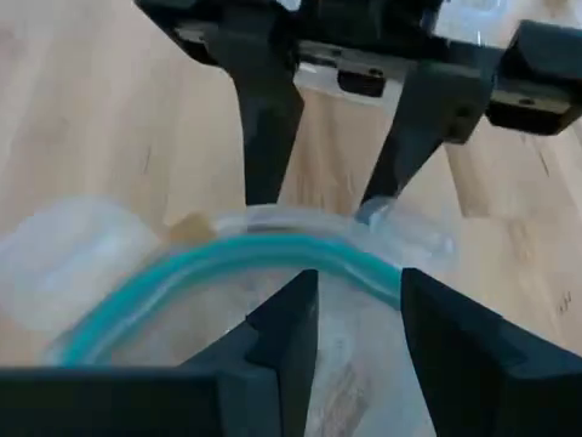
The real-world distance between the spot at 514,106 and the spot at 254,168 is approximately 113 millimeters.
Ranking the spot at 445,238 and the spot at 514,106 by depth, the farther comes out as the spot at 445,238.
The distance from the camera to the spot at 254,168 is 187 millimeters.
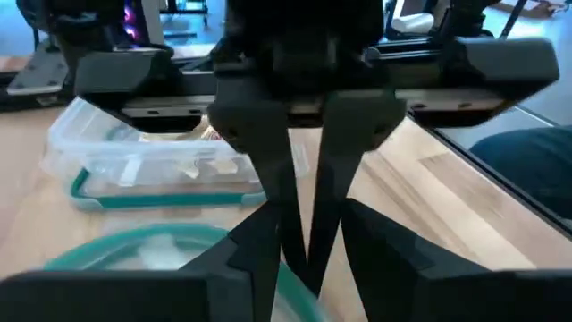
The real-world distance between the spot at 67,179 and the spot at 450,67 is approximately 285 millimeters.
Ranking the spot at 450,67 and the spot at 83,184 by depth, the farther comes out as the spot at 83,184.
The distance from the camera to the spot at 67,179 is 241 millimeters.
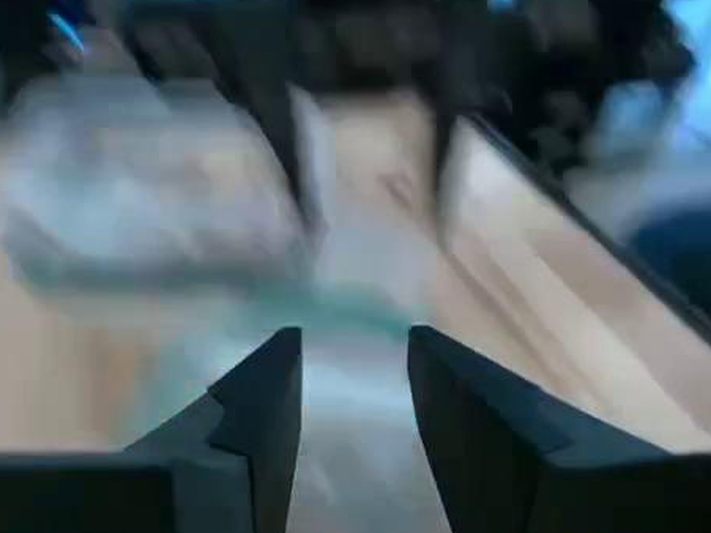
The real-world distance between the spot at 475,262 and the spot at 126,322 is approximately 215 millimeters.
Ranking the spot at 73,396 and the spot at 126,322 by depth, the farther comes out as the spot at 126,322.
The distance from the camera to the spot at 306,29 is 201 millimeters.
